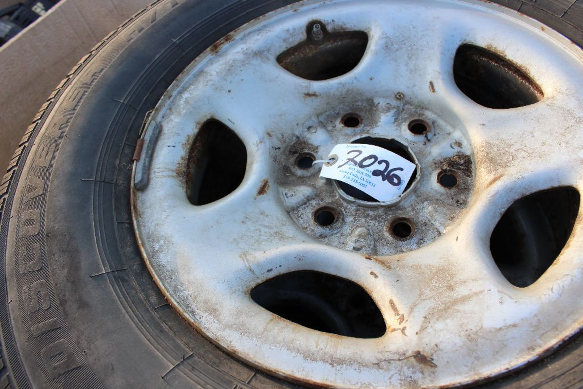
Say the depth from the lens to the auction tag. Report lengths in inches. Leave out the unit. 27
